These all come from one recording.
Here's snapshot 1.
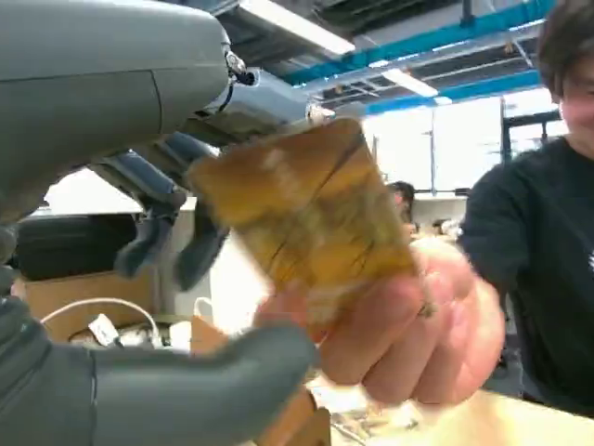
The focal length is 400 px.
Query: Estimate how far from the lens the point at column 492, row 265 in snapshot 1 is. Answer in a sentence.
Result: The point at column 492, row 265 in snapshot 1 sits 552 millimetres from the camera.
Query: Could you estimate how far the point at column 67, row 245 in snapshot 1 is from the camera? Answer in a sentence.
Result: The camera is separated from the point at column 67, row 245 in snapshot 1 by 723 millimetres.
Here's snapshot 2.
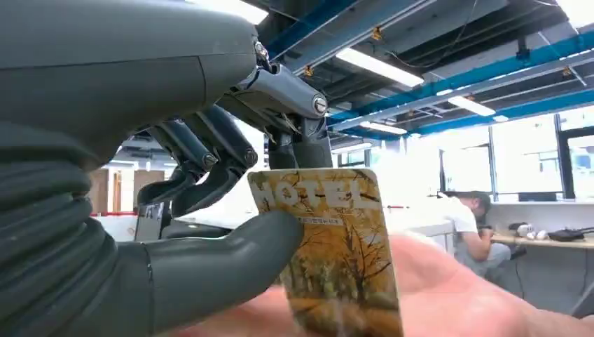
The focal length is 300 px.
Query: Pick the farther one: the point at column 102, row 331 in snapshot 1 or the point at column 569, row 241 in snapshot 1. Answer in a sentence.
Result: Of the two, the point at column 102, row 331 in snapshot 1 and the point at column 569, row 241 in snapshot 1, the farther is the point at column 569, row 241 in snapshot 1.
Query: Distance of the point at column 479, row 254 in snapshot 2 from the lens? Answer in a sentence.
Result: The estimated depth of the point at column 479, row 254 in snapshot 2 from the camera is 1690 millimetres.
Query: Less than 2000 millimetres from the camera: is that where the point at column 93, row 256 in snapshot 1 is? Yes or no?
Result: yes
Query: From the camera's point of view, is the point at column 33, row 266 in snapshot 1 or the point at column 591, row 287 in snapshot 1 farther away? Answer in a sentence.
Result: From the camera's viewpoint, the farther of the point at column 591, row 287 in snapshot 1 and the point at column 33, row 266 in snapshot 1 is the point at column 33, row 266 in snapshot 1.
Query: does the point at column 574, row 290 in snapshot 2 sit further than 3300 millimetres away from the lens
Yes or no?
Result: no
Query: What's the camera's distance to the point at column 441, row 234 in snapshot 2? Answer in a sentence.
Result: The distance from the camera to the point at column 441, row 234 in snapshot 2 is 388 millimetres.
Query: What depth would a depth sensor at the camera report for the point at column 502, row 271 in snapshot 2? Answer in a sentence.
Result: From where the picture was taken, the point at column 502, row 271 in snapshot 2 is about 1797 millimetres away.
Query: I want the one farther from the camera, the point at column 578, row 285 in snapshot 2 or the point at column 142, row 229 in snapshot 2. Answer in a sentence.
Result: Ranking the point at column 578, row 285 in snapshot 2 and the point at column 142, row 229 in snapshot 2 by depth, the farther comes out as the point at column 578, row 285 in snapshot 2.
